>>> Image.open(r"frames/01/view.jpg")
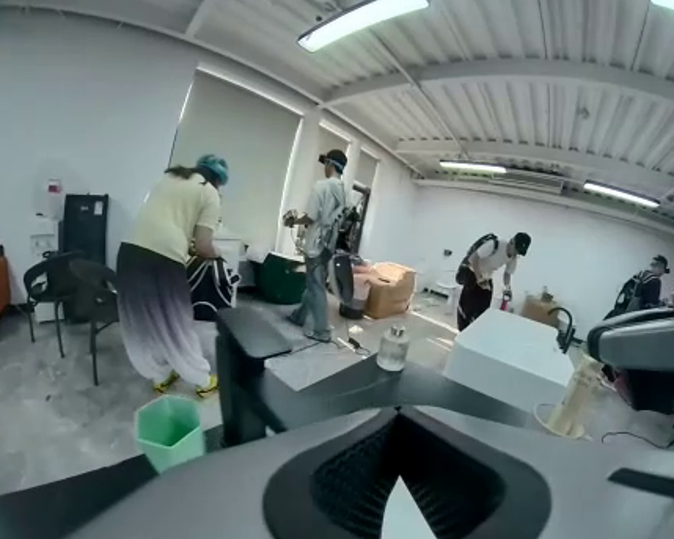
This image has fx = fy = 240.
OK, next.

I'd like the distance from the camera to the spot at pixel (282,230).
3.47 meters
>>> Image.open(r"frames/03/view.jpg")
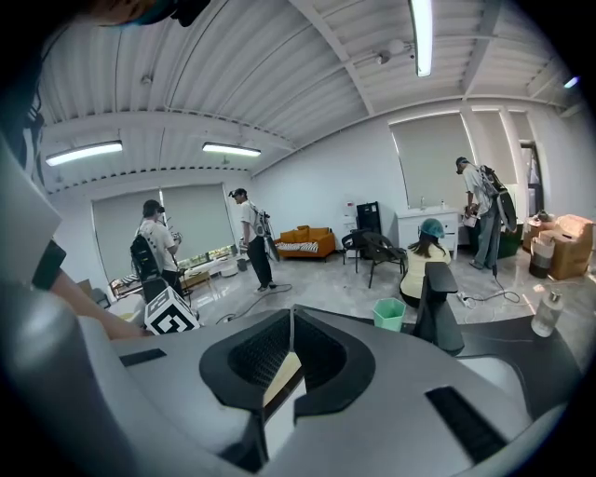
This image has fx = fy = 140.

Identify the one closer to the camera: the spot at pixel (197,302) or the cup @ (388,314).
the cup @ (388,314)
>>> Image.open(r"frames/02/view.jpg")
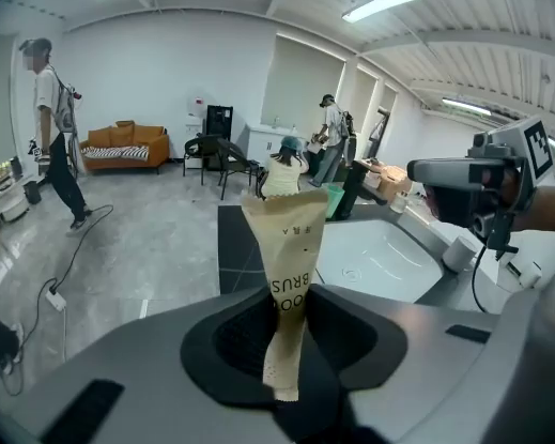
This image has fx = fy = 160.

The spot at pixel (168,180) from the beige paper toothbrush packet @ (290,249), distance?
2.53 meters
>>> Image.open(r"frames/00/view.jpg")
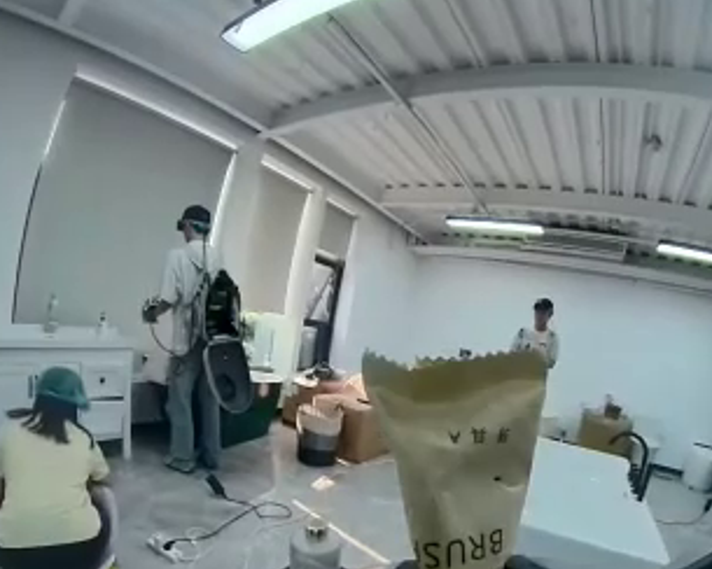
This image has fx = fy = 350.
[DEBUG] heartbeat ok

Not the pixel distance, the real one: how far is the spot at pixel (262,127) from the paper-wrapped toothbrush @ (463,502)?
3.69 meters
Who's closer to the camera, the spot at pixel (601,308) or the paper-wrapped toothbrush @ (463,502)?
the paper-wrapped toothbrush @ (463,502)
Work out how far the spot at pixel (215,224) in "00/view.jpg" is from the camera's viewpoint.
3.39 meters
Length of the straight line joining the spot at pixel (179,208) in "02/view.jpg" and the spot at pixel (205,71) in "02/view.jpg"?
2.21 meters
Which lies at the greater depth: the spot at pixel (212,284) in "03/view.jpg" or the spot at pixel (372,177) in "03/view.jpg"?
the spot at pixel (212,284) in "03/view.jpg"
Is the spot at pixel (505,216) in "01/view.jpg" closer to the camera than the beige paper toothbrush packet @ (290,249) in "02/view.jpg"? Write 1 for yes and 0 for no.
0
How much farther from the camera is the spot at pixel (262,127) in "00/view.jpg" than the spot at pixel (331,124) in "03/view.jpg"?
0.97 meters
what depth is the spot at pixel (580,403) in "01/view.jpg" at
0.19 meters
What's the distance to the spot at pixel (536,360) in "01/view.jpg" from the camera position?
0.99 meters
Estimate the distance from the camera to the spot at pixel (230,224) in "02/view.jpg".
0.38 meters
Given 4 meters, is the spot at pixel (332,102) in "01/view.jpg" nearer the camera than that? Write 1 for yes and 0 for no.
1
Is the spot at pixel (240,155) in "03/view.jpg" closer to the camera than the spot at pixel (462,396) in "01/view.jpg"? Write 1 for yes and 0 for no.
0
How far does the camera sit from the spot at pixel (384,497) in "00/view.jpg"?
2.10 meters
